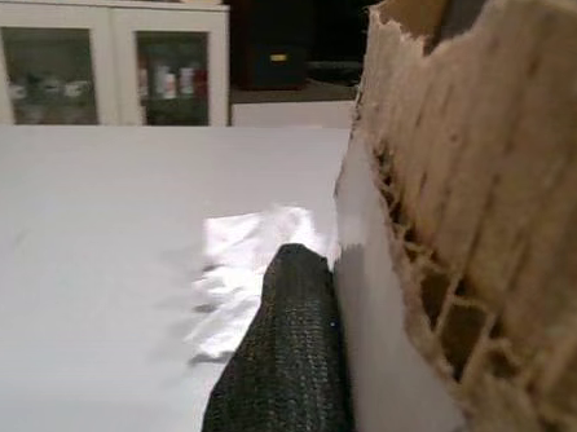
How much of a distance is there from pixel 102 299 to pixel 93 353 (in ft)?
0.21

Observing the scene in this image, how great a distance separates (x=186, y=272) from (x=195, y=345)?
0.10 m

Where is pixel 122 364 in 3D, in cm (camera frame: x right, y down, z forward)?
(-10.0, 8.9, 31.2)

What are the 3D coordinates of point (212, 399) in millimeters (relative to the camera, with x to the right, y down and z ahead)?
(-9, 22, 63)

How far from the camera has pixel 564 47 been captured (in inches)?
1.49

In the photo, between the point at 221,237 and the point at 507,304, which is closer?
the point at 507,304

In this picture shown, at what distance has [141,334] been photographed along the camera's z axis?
0.34 meters

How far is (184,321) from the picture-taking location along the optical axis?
35.5 cm

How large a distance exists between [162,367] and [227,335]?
1.67 inches

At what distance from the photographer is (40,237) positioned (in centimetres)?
46.4

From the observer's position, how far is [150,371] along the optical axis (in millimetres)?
307

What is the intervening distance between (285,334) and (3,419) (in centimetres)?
26.7

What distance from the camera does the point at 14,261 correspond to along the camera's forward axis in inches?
16.57

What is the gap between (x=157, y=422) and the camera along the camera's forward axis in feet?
0.89

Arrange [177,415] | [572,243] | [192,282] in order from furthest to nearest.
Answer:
1. [192,282]
2. [177,415]
3. [572,243]

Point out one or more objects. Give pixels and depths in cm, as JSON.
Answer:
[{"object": "cardboard", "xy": [503, 247], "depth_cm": 5.4}]

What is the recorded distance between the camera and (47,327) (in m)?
0.34

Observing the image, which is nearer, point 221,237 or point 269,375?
point 269,375
